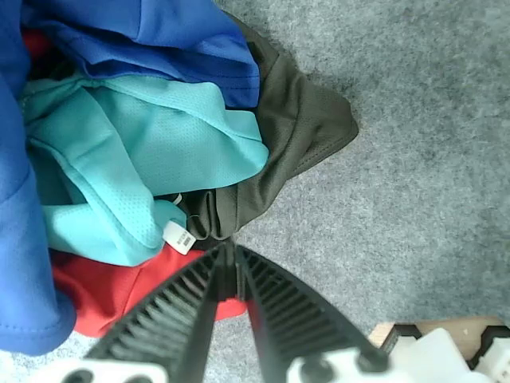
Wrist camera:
- what length is the small white tag @ (178, 237)
Report lengths in centimeters.
- Approx. 1.4 cm
- Quick one: depth of the small white tag @ (178, 237) (centimeters)?
- Approx. 16.3 cm
